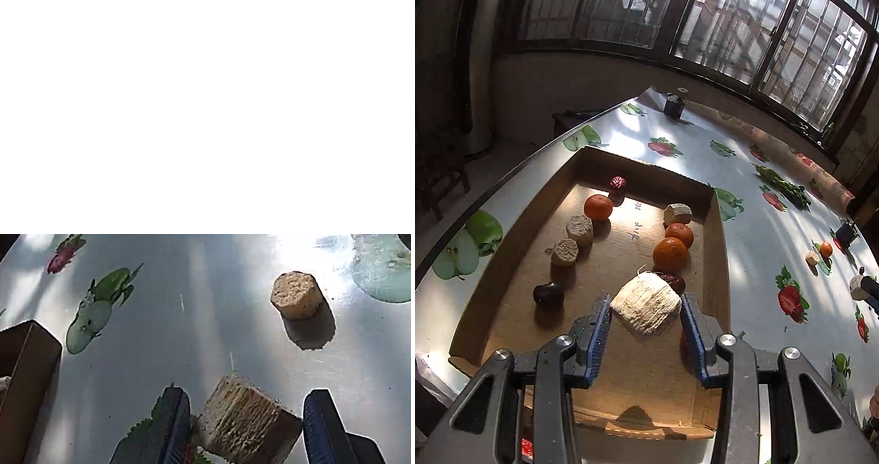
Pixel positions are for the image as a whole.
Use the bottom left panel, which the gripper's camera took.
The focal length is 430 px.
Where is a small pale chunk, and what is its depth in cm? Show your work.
Pixel: (298, 296)
Endpoints: (284, 272), (308, 319)
Apparent size = √((308 − 284)² + (319 − 272)²) = 53 px
True size ≈ 3.0 cm
Distance from the camera = focal length × true size / apparent size = 430 × 3.0 / 53 = 24.3 cm
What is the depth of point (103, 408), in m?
0.278
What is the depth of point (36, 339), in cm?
33.5
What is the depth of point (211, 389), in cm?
23.9
